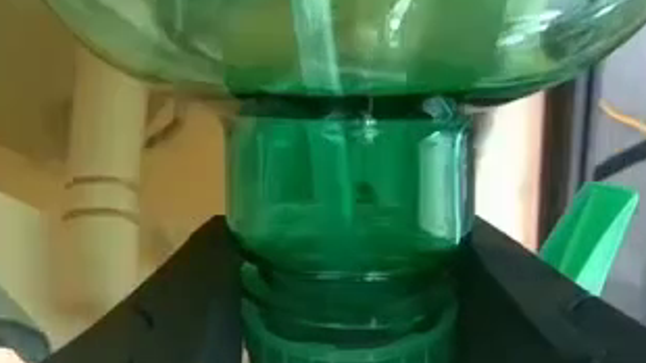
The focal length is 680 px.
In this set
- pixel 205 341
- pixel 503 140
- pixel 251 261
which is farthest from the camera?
pixel 503 140

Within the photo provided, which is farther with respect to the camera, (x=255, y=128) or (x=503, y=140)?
(x=503, y=140)

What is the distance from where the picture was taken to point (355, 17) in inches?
2.88

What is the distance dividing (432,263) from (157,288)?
0.033 meters

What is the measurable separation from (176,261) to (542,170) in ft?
1.110

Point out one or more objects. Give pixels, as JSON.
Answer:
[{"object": "pale wooden handle", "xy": [107, 155]}]

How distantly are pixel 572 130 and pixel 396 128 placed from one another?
320mm

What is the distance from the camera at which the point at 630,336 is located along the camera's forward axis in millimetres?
70

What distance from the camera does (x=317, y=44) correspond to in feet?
0.244

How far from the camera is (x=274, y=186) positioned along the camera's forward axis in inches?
3.15

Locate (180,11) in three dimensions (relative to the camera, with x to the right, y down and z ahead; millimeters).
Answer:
(-16, -19, 75)

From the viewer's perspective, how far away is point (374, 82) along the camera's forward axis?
7.7 centimetres

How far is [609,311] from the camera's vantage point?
75 millimetres

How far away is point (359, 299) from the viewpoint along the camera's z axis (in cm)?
8.2

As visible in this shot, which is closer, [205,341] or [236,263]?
[205,341]

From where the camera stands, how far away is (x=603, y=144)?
1.928m

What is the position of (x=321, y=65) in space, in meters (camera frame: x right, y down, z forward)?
(0.000, -0.013, 0.075)
